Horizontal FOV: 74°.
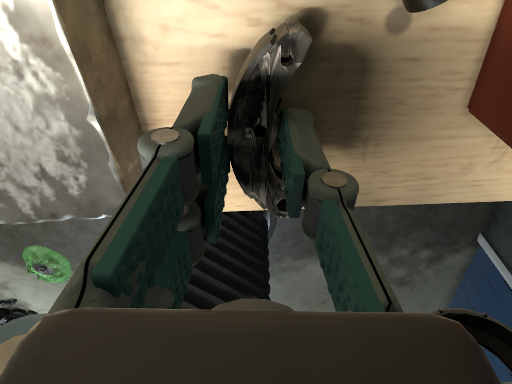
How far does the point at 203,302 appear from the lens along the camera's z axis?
0.71 m

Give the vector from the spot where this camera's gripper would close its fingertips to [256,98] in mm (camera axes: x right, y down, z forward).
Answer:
(1, -19, -3)

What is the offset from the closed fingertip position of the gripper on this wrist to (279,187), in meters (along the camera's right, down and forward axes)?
(0.012, 0.015, 0.023)

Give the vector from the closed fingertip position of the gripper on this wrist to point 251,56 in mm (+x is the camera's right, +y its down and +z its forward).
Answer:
(-1, -33, -7)

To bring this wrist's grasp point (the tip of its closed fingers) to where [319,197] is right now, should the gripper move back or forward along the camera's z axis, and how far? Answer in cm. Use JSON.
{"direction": "back", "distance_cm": 3.6}

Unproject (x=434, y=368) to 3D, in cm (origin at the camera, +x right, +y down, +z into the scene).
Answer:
(1.1, 1.1, 2.0)

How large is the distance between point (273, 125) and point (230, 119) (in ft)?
0.06

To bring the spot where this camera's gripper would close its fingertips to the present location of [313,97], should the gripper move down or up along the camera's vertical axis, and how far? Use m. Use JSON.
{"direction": "up", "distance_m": 0.030}

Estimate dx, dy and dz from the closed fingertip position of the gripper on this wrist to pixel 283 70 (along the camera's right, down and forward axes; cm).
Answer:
(1.1, -2.7, -0.9)

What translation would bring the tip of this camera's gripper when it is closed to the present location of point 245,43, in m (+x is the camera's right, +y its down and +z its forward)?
(-0.004, -0.050, 0.021)

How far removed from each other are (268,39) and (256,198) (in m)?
0.07

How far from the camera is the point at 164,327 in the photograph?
0.02 meters

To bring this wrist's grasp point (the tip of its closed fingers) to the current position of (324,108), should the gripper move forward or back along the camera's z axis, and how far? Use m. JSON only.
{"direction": "forward", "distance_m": 0.040}

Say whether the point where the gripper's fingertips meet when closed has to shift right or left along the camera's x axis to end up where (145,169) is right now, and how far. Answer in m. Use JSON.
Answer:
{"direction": "left", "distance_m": 0.025}

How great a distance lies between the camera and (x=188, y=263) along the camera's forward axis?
0.337ft

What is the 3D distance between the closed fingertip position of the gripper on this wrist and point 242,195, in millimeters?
77

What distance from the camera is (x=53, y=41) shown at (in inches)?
4.52

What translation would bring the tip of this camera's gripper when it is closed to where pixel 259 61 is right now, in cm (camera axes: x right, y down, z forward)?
(0.2, -2.9, -1.1)

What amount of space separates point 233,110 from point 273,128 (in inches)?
0.69

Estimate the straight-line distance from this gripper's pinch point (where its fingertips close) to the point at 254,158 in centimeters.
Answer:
1.4
